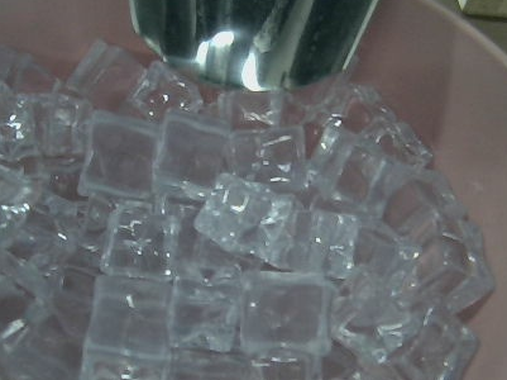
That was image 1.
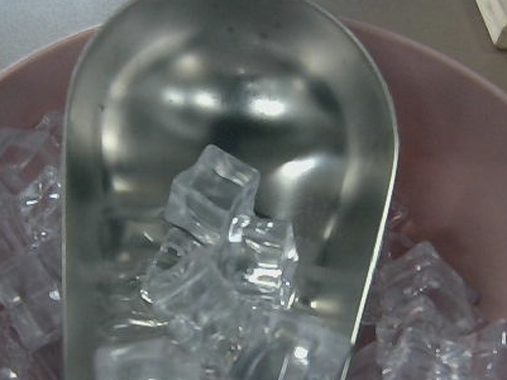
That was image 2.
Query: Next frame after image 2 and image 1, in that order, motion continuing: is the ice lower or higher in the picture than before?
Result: lower
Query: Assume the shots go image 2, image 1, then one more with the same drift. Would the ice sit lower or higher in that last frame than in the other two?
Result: lower
